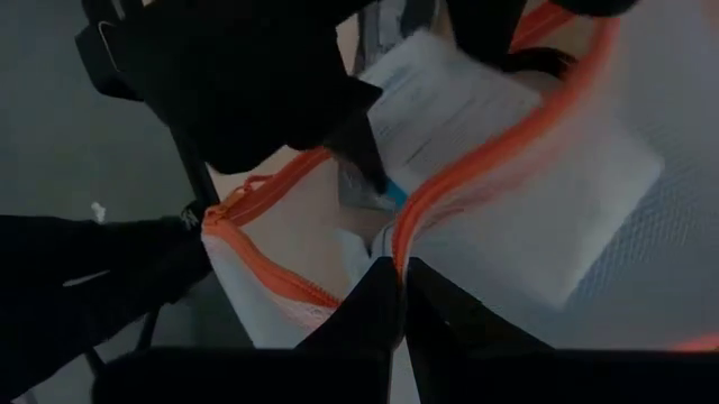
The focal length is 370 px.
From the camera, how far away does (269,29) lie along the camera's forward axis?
0.084m

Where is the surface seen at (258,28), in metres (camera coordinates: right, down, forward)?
(-0.023, -0.040, 0.082)

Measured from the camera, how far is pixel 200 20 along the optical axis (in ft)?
0.243

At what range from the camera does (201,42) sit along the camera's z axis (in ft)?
0.249

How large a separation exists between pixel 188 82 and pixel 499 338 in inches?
3.17

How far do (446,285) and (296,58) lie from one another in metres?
0.068

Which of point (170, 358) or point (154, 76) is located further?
point (154, 76)

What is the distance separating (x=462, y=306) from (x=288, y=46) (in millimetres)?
73

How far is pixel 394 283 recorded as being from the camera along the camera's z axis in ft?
0.274

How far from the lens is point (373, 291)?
77 mm

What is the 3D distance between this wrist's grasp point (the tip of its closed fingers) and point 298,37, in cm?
6.8

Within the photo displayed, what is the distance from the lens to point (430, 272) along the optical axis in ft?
0.294

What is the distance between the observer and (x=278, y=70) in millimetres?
92

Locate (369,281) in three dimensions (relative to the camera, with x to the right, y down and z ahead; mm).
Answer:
(1, 18, 83)

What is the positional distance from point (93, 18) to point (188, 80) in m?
0.265

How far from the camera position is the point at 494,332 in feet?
0.200

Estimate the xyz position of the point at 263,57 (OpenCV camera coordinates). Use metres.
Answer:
(-0.024, -0.035, 0.087)

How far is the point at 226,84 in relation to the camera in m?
0.085

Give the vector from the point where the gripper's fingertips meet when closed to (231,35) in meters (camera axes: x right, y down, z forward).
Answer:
(-0.039, -0.055, -0.031)

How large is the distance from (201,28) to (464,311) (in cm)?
7.8
